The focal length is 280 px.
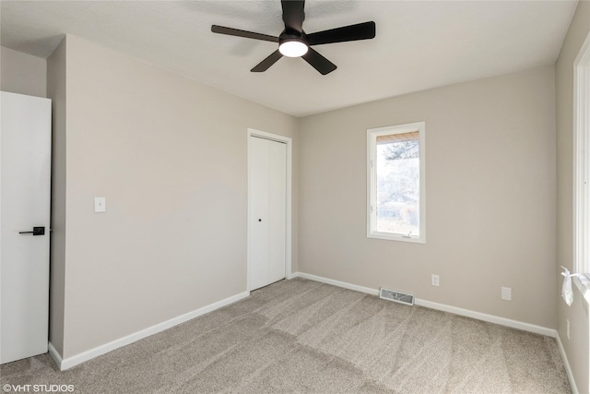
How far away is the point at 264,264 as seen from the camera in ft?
13.0

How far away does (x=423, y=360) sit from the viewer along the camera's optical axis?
2211mm

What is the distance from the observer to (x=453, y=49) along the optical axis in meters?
2.30

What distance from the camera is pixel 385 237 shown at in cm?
353

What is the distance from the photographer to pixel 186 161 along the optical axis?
9.53ft

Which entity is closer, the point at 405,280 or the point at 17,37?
the point at 17,37

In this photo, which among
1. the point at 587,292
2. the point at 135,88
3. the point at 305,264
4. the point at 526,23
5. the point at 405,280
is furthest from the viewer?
the point at 305,264

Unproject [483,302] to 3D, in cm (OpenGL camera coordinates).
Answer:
(193, -108, -288)

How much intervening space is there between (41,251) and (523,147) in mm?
4307

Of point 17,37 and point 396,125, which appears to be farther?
point 396,125

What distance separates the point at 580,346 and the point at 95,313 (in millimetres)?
3387

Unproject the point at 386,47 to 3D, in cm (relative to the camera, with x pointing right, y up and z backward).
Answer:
(74, 121, -228)

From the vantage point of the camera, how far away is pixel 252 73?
2779 mm

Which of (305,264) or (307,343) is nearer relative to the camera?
(307,343)

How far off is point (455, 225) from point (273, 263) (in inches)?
94.8

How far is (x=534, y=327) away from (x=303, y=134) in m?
3.48

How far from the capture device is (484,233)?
2.87 metres

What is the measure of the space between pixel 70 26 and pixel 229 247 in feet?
7.92

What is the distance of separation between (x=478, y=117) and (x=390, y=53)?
1267 mm

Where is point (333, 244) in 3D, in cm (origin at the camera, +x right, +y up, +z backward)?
(55, -69, -403)

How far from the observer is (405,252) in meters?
3.38

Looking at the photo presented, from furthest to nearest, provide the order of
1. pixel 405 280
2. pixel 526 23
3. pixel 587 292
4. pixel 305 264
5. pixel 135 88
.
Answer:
pixel 305 264 → pixel 405 280 → pixel 135 88 → pixel 526 23 → pixel 587 292

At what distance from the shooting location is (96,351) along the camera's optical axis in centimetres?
225
